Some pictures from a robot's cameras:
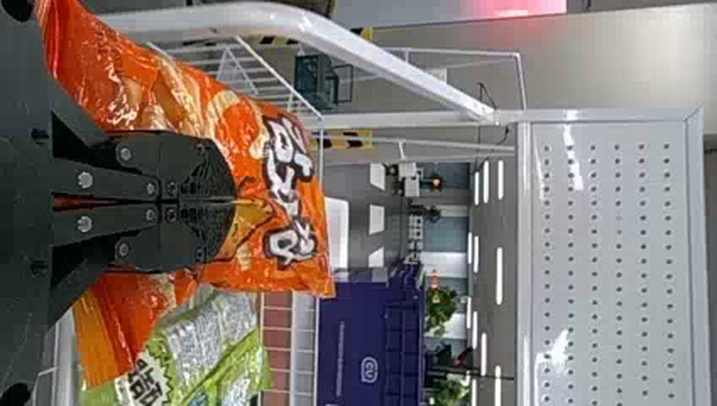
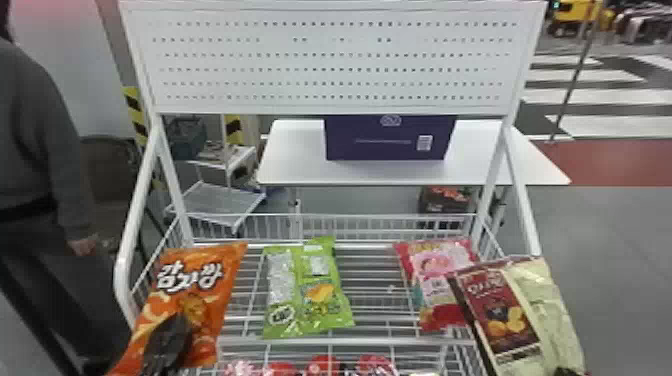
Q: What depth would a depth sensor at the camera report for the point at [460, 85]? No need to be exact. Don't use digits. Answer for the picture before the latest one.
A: Two thousand sixty millimetres.
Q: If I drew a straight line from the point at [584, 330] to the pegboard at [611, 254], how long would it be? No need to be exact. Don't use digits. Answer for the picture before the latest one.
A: Ninety-one millimetres.
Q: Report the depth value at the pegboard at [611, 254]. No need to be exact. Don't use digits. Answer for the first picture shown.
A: Four hundred ten millimetres.
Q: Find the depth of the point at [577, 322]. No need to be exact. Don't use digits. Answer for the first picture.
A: Four hundred twelve millimetres.
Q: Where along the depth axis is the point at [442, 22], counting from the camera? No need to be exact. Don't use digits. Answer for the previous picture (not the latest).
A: Two thousand one hundred thirty millimetres.
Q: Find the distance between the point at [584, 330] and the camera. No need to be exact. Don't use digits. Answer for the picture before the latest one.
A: Four hundred eleven millimetres.
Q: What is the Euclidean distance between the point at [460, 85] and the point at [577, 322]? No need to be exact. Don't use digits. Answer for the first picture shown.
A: One thousand eight hundred fifty-seven millimetres.
